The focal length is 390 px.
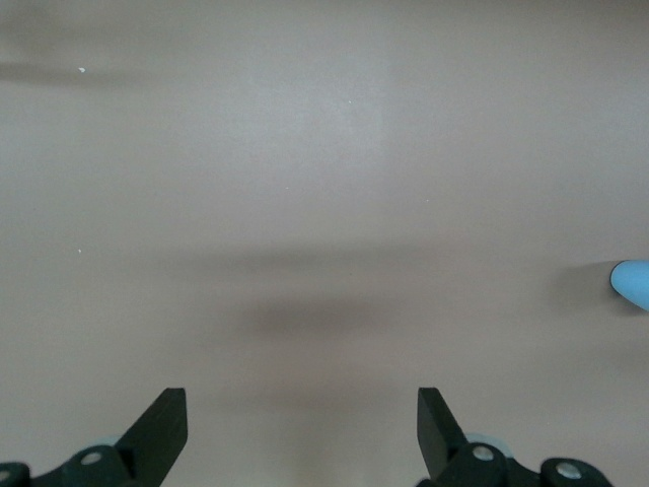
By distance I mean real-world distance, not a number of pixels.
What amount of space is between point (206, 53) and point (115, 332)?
1.393 feet

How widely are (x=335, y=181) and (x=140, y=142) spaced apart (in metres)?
0.274

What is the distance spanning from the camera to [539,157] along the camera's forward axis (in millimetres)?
565

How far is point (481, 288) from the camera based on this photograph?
23.66 inches

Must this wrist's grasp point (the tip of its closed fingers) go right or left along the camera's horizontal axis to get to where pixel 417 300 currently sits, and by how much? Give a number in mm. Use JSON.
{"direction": "right", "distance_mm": 147}

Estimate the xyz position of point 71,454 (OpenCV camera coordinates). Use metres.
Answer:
(-0.412, 0.332, 0.627)

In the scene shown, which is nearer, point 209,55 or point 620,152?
point 209,55

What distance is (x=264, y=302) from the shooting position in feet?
1.940

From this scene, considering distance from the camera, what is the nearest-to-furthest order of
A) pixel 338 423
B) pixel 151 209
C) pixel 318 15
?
1. pixel 318 15
2. pixel 151 209
3. pixel 338 423

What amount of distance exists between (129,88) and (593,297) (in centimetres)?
74.9

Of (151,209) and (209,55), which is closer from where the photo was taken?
(209,55)

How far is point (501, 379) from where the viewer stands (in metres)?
0.633

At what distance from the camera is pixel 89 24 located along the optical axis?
0.507 metres

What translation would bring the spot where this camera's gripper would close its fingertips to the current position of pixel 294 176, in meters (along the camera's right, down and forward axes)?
(-0.036, -0.164, 0.391)

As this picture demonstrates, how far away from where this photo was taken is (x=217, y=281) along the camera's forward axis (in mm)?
582

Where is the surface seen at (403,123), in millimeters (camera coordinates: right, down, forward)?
(105, -174, 547)

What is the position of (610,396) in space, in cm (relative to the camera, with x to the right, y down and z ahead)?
(47.1, 24.7, 64.8)

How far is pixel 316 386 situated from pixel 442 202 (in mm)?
343

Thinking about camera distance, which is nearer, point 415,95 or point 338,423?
point 415,95

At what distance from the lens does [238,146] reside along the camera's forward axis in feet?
1.786

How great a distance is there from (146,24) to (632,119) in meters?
0.684

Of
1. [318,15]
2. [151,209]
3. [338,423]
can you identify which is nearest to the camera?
[318,15]

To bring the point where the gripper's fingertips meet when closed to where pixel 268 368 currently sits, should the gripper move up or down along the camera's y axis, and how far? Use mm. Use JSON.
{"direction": "down", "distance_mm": 126}

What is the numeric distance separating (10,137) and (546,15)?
0.746 meters

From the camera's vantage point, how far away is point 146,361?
60.2 centimetres

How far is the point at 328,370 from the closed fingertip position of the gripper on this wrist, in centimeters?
47.2

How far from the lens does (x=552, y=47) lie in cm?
53.5
